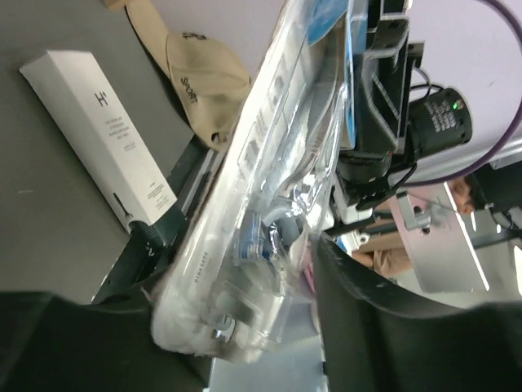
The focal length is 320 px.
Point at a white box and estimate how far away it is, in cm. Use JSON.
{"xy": [69, 82], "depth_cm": 26.1}
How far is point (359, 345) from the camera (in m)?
0.069
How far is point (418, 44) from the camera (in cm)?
23.0
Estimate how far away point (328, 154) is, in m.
0.126
